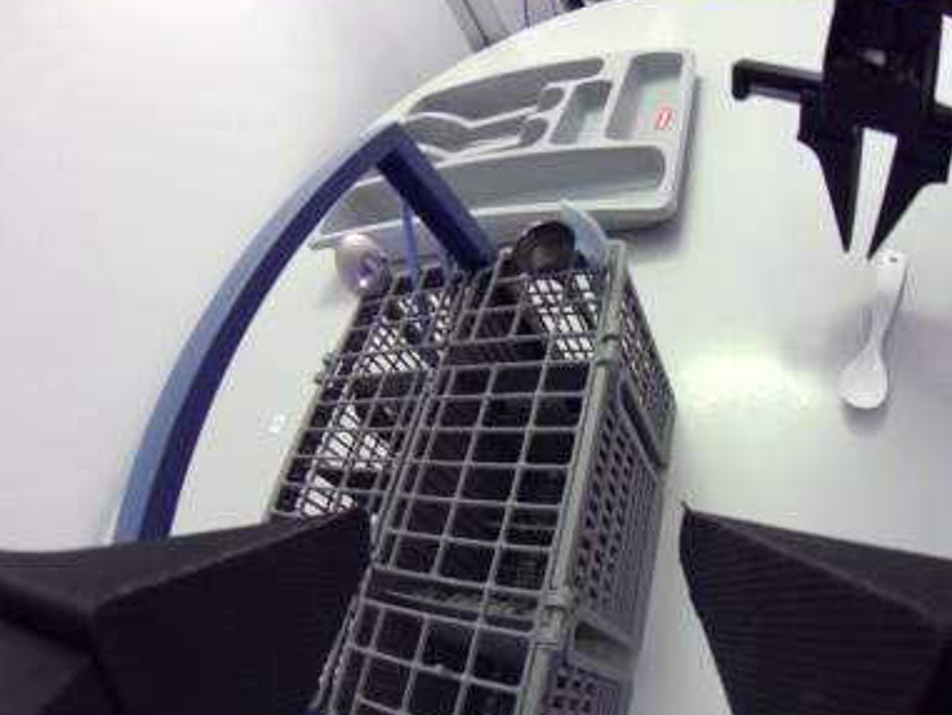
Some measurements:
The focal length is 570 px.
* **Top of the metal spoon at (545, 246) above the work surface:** 0.15 m
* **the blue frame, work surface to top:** 0.22 m
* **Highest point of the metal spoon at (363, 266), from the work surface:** 0.15 m
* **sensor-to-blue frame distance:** 0.11 m
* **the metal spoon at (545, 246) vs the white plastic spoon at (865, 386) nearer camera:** the metal spoon
